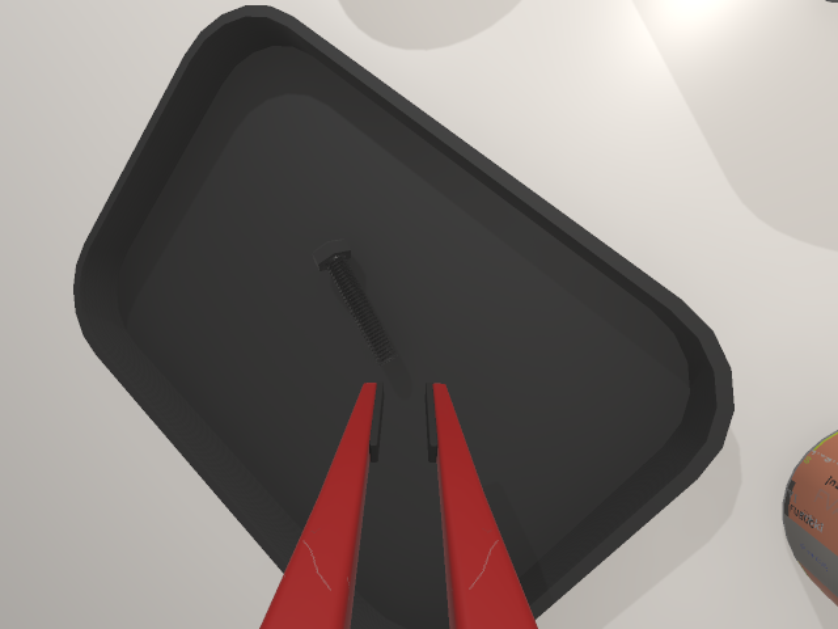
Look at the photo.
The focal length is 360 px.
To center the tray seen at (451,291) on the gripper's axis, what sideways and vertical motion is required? 0.020 m right and 0.019 m up, then it's aligned.
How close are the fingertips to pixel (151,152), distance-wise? The gap is 0.176 m.
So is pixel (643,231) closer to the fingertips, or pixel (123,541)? Pretty sure it's pixel (643,231).
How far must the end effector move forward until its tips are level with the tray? 0.042 m.
